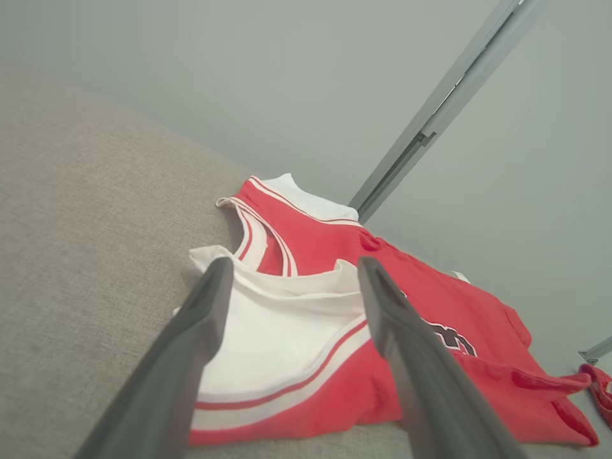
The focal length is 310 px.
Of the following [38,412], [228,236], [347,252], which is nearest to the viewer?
[38,412]

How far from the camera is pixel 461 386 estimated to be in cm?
6.2

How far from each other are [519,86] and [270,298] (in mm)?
657

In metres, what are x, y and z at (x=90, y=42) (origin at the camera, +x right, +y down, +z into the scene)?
(-0.377, -0.328, 0.539)

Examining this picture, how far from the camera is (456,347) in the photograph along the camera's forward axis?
0.291 m

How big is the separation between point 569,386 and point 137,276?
41.2 centimetres

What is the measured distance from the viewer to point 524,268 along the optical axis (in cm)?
80.3

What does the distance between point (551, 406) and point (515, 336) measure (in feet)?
0.297

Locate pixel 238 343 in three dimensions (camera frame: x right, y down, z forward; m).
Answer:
(-0.036, 0.061, 0.162)

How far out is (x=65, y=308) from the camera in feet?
0.499

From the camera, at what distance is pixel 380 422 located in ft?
0.629

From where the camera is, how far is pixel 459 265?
803 mm

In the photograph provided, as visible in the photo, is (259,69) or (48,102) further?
(259,69)

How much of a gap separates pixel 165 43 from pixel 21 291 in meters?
0.539

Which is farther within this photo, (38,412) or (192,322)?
(38,412)

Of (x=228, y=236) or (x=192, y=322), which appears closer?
(x=192, y=322)

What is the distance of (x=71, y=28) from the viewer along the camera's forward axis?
1.722 feet

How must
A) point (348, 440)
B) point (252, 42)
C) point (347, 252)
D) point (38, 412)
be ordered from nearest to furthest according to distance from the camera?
1. point (38, 412)
2. point (348, 440)
3. point (347, 252)
4. point (252, 42)

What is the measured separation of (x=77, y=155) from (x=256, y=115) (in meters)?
0.405

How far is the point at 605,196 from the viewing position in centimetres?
68.8

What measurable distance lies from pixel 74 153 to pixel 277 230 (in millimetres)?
176

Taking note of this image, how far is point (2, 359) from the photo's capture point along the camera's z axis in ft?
0.408

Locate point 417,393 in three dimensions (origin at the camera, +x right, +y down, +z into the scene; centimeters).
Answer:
(2.3, 3.4, 6.4)
